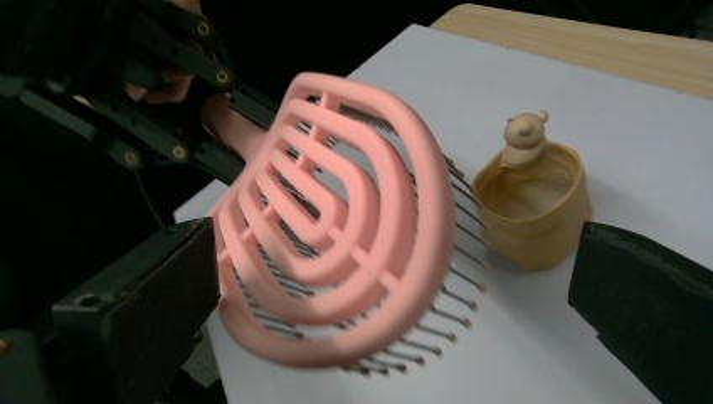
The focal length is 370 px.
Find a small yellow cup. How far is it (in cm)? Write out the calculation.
Location: (532, 206)
Opposite edges: (516, 116), (547, 267)
Size in the image = √((547 - 516)² + (267 - 116)²) = 154 px
True size ≈ 11.8 cm
Depth = focal length × true size / size in the image = 370 × 11.8 / 154 = 28.4 cm
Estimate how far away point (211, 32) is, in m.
0.17
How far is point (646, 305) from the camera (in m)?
0.07
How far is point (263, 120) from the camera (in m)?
0.17
